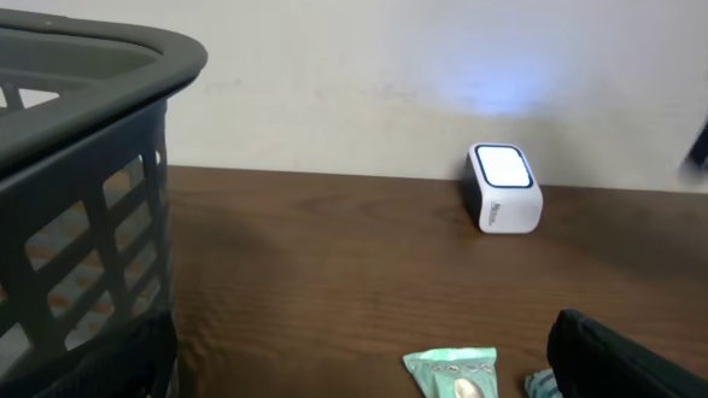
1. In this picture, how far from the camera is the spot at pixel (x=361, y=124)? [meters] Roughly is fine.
The camera is 0.60 meters from the spot at pixel (x=361, y=124).
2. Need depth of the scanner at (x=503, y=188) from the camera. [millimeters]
522 millimeters from the camera.
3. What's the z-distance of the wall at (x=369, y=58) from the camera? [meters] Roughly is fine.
Depth: 0.55 meters.
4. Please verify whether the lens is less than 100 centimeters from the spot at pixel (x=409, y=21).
yes
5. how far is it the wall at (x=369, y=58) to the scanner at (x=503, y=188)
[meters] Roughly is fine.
Best guess: 0.26 meters.
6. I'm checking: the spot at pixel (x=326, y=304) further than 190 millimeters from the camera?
yes
